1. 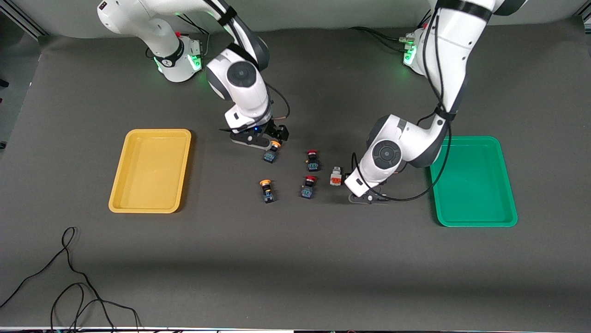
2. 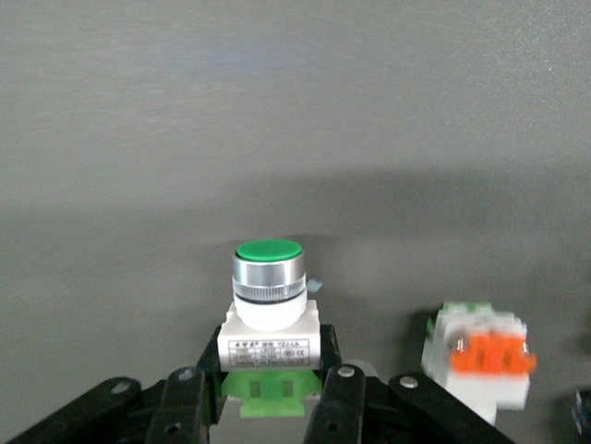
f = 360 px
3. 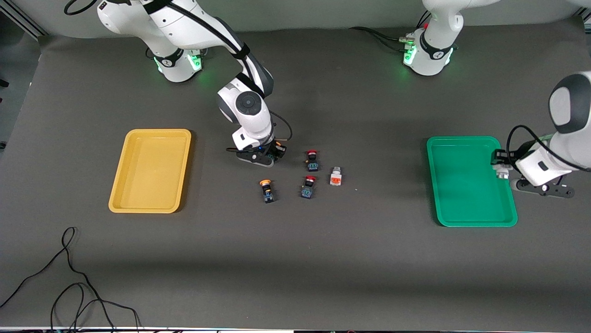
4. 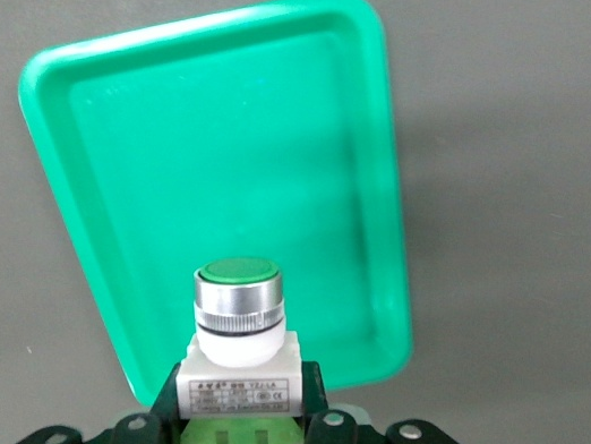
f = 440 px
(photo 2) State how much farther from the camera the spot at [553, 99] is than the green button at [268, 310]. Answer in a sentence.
Subtracting the depth of the green button at [268, 310] from that of the spot at [553, 99] gives 0.027m.
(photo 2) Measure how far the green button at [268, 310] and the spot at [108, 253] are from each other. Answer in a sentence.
In the real scene, the green button at [268, 310] and the spot at [108, 253] are separated by 0.092m, point to point.
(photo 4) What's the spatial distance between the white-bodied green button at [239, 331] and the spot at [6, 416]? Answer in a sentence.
The 3D distance between the white-bodied green button at [239, 331] and the spot at [6, 416] comes to 0.458m.
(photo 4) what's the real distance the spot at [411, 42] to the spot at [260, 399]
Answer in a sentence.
The spot at [260, 399] lies at a distance from the spot at [411, 42] of about 0.305m.
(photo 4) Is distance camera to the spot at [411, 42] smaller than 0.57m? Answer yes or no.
yes
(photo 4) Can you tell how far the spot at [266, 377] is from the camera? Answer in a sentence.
The spot at [266, 377] lies at roughly 0.123m from the camera.
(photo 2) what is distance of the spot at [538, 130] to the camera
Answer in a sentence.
Seen from the camera, the spot at [538, 130] lies at a depth of 0.157m.
